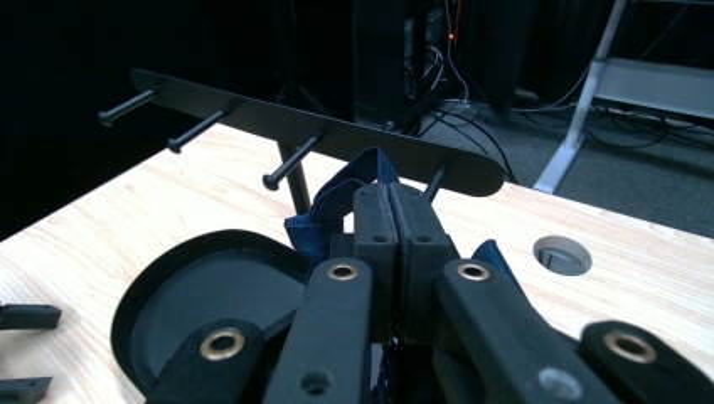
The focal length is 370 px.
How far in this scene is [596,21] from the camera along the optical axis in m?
1.438

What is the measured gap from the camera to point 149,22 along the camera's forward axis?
3.608 ft

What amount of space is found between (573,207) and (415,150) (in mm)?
302

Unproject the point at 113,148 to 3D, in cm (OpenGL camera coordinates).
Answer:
(-73.4, 15.9, -110.0)

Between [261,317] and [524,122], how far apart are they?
168.7 centimetres

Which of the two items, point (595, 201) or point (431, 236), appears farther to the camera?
point (595, 201)

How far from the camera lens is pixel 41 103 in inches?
36.57

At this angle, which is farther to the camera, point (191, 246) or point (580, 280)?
point (191, 246)

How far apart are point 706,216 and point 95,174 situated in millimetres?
1906

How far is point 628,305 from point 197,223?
0.431m

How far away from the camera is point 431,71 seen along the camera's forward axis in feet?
5.730

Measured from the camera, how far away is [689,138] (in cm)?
148.2

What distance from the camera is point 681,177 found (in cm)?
131.4

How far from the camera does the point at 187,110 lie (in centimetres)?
23.6

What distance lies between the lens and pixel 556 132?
5.256 ft

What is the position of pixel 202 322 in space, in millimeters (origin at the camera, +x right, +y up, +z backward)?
(-135, -106, -320)

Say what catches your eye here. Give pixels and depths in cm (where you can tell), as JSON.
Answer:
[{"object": "strap", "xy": [330, 204]}, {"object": "rack", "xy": [337, 133], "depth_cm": 18.1}]

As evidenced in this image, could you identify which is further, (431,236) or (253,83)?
(253,83)
